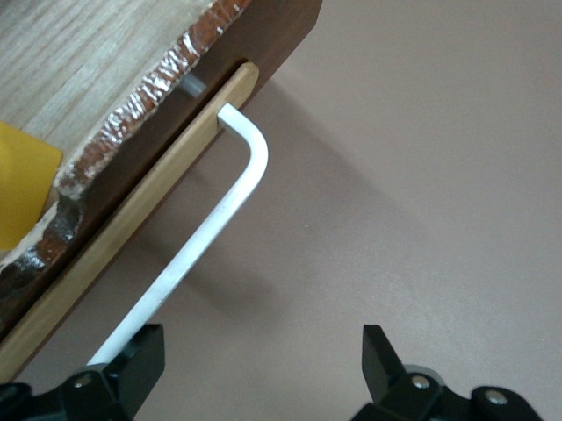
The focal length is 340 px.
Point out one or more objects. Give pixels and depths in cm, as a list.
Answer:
- block (18, 184): 19.1 cm
- handle (219, 219): 12.9 cm

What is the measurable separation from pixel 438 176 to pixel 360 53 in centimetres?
13.2

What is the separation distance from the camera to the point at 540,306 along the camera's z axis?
0.294 metres

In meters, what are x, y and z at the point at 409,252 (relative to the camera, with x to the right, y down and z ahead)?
(0.108, 0.033, 0.292)

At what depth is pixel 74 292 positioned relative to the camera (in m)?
0.129

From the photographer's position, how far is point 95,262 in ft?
0.420

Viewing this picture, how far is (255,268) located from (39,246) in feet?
0.637

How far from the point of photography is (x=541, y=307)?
11.57 inches

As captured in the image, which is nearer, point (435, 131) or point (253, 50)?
point (253, 50)

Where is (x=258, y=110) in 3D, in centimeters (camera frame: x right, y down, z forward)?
(-2.2, -9.1, 29.8)

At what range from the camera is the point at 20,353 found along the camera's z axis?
0.420 ft

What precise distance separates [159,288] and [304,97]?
0.228 metres

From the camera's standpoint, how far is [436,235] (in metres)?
0.296

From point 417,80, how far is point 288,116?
125 mm

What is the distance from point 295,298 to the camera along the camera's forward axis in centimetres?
28.2

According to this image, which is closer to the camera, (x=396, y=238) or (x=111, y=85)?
(x=111, y=85)

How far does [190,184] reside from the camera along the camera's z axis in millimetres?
287
